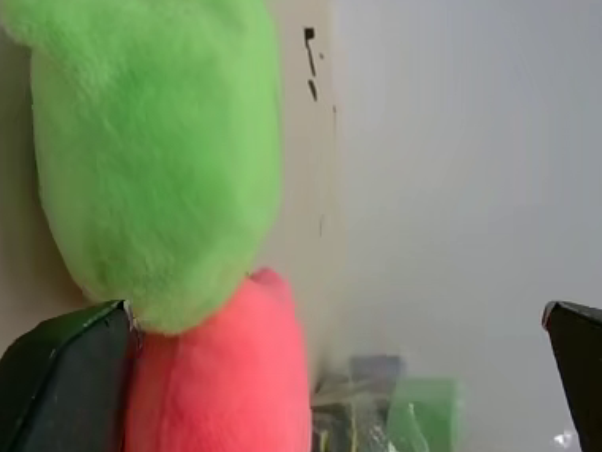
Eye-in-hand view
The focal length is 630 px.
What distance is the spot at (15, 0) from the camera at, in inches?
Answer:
Roughly 4.8 in
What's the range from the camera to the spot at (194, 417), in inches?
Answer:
Roughly 6.0 in
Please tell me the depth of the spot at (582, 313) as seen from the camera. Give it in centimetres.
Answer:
Roughly 9.5 cm
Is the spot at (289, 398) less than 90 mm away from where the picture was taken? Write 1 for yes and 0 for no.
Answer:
0
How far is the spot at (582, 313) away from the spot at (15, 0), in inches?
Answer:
Roughly 4.6 in
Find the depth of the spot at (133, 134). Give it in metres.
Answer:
Roughly 0.129 m
